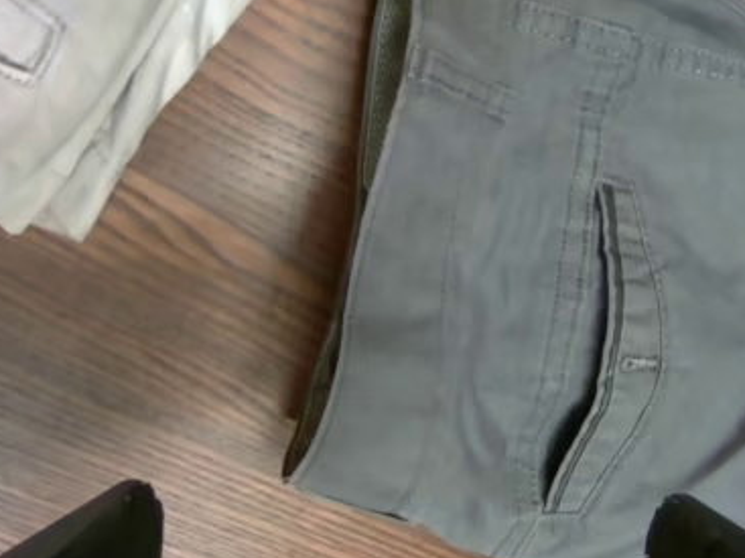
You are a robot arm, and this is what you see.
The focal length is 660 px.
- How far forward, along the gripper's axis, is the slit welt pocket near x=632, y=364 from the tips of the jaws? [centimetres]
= 16.2
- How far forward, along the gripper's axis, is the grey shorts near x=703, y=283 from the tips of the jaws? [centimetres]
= 19.3
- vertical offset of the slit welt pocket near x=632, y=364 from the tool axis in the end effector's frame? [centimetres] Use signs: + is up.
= -7.8
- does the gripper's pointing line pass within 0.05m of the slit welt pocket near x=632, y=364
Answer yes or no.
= no
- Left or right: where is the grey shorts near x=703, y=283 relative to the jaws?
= right
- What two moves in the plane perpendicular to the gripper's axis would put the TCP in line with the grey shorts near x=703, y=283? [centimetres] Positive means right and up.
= 13.0, -5.5
